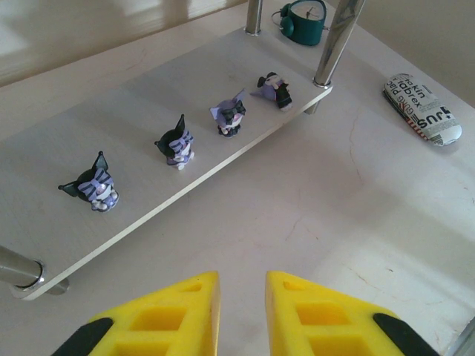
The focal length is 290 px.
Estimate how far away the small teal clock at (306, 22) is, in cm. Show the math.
Physical span ≈ 8.5 cm
Endpoints: (280, 22), (323, 22)
Span in the image = 323 − 280 = 43 px
Depth = focal length × physical span ÷ span in the image = 290 × 8.5 ÷ 43 = 57.3 cm
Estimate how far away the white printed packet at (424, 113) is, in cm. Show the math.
Physical span ≈ 15.7 cm
Endpoints: (390, 78), (452, 141)
Span in the image = √((452 − 390)² + (141 − 78)²) = 88 px
Depth = focal length × physical span ÷ span in the image = 290 × 15.7 ÷ 88 = 51.7 cm
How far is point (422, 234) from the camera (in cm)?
41.9
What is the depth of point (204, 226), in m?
0.40
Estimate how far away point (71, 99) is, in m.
0.49
